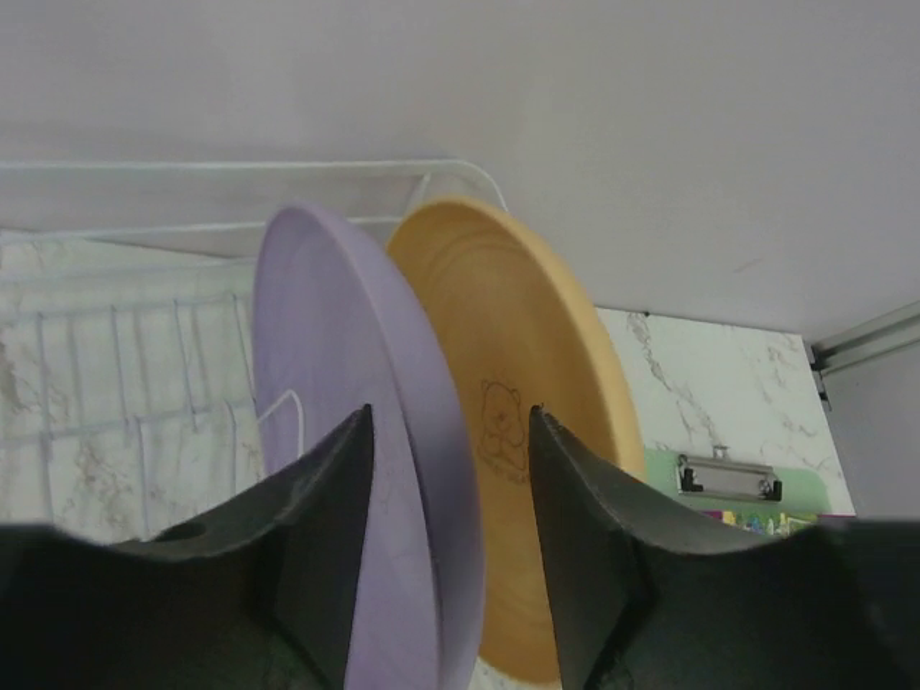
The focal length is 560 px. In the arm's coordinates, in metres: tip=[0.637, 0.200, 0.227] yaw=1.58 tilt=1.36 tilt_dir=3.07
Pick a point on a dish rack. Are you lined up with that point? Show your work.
Dish rack: at (130, 424)
Going straight down, the gripper lands at: (327, 535)
Error right in the image: about -0.108 m
Error up in the image: about 0.048 m
Image right, in the arm's axes = (cos(yaw), sin(yaw)) = (cos(1.58), sin(1.58)) = (-0.009, 1.000)
Image up, in the arm's axes = (-sin(yaw), cos(yaw)) = (-1.000, -0.009)
Move = error right * image right + error up * image up = -0.108 * (-0.009, 1.000) + 0.048 * (-1.000, -0.009) = (-0.047, -0.108) m
Target = tip + move = (0.637, 0.200) + (-0.047, -0.108) = (0.590, 0.092) m
Length of the move = sqrt((-0.047)^2 + (-0.108)^2) = 0.118 m
Lined up (within 0.02 m)? 0.118 >= 0.02, so no
